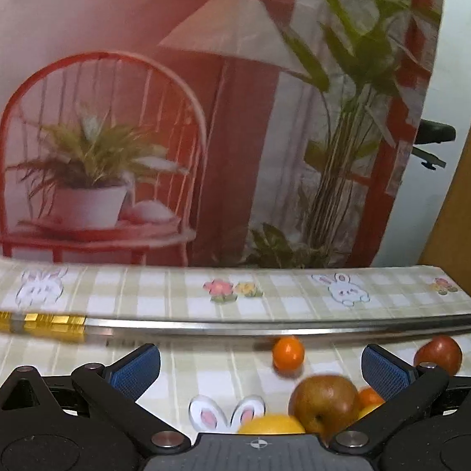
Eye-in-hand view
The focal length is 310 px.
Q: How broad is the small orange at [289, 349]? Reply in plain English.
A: Probably around 1.3 inches.
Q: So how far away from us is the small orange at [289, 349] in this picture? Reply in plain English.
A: Maybe 12.7 inches.
